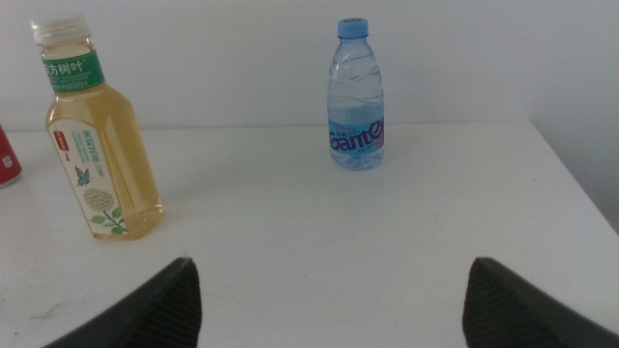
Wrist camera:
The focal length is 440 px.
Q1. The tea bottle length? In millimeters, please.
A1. Probably 202 mm.

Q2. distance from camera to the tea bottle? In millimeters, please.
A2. I'd estimate 369 mm.

